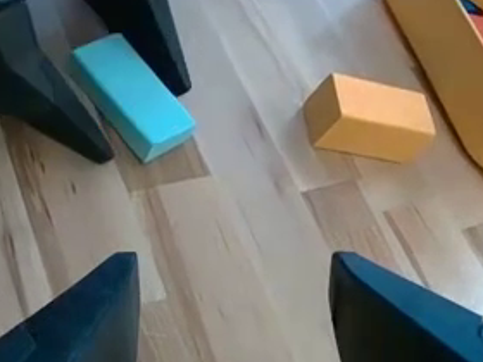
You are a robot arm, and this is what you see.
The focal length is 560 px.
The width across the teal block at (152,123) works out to 3 centimetres.
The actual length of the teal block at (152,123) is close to 6 centimetres.
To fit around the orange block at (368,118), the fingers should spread 4 centimetres.
